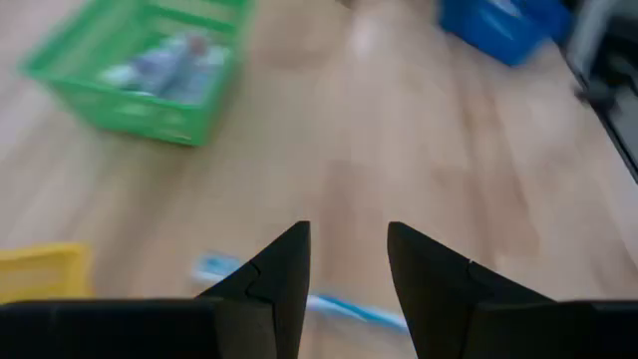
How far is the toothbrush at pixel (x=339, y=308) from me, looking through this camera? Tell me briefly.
About 20.1 centimetres from the camera.
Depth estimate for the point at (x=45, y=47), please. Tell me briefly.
I'd say 21.2 centimetres.
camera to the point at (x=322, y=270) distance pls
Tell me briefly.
Roughly 22.1 centimetres.
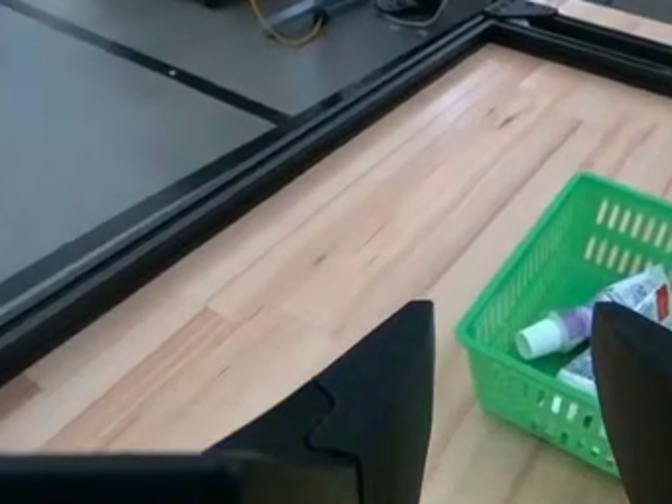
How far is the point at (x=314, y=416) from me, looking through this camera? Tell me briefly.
About 6.9 centimetres from the camera.
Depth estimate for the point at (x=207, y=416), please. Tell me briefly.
I'd say 30.8 centimetres.
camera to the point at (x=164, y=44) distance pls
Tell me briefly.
Roughly 263.3 centimetres.
